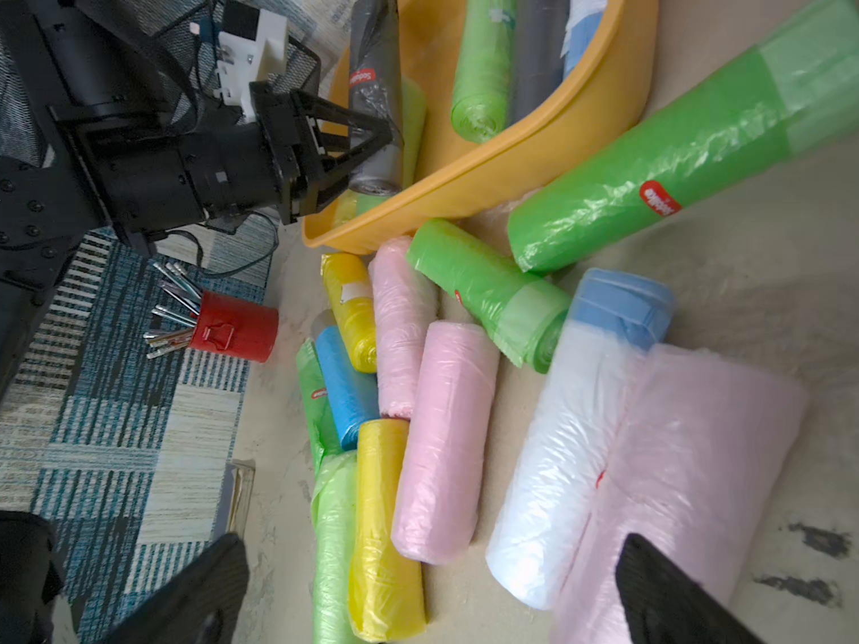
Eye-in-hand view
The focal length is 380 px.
If the end effector should aim straight at the yellow roll @ [386, 608], what in-plane move is needed? Roughly is fine.
Answer:
left: 3 cm, then down: 17 cm
how much further does the gripper need to advance to be level with the pale pink roll @ [447, 437]
Roughly is fine.
Answer:
12 cm
How far left or right, up or down, and forward or back must the fingertips move to reach the grey roll @ [367, 24]? Roughly is fine.
Answer:
left: 6 cm, then up: 16 cm, then forward: 33 cm
Does the direction the gripper faces take it within 3 cm of the pale pink roll @ [447, 437]?
Answer:
no
